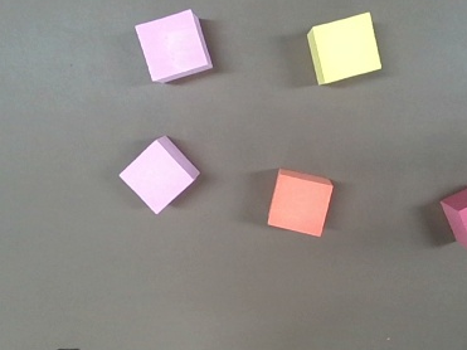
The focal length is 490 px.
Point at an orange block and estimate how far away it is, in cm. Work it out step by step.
Position in the image: (301, 202)
Opposite edges: (272, 196), (327, 209)
Apparent size = √((327 - 272)² + (209 - 196)²) = 57 px
True size ≈ 6.4 cm
Depth = focal length × true size / apparent size = 490 × 6.4 / 57 = 55.0 cm
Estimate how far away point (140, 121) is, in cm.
59.4
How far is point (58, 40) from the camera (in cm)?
57.6
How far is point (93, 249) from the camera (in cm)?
62.6
